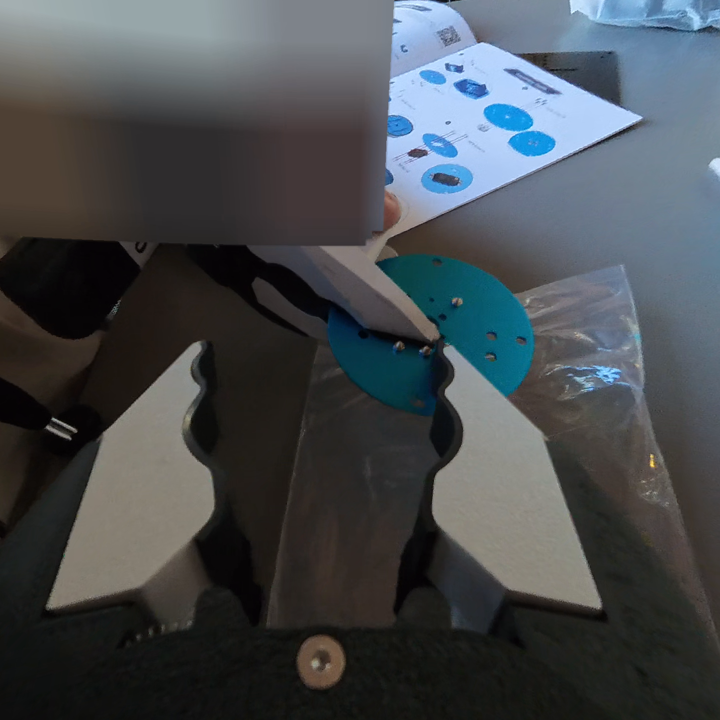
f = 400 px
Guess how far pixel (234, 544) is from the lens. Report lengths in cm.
18.5 cm
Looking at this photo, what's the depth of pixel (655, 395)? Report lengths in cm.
22.1 cm
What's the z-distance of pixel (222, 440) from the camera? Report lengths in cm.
22.0 cm
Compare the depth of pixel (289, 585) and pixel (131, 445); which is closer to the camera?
pixel (131, 445)
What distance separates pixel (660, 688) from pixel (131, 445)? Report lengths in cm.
9.7 cm
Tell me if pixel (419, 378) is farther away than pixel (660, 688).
yes
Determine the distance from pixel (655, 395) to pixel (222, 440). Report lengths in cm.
23.3 cm
